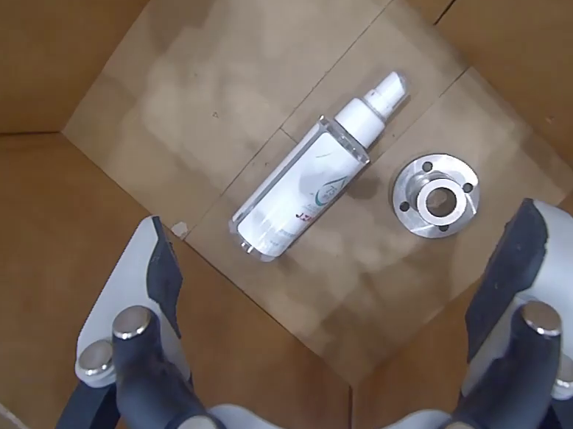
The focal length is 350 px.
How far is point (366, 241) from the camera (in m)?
0.249
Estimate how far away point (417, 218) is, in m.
0.235
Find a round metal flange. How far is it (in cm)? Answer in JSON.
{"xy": [437, 194], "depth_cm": 22.7}
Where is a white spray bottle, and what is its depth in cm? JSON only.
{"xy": [314, 176], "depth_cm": 20.6}
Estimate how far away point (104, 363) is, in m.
0.079
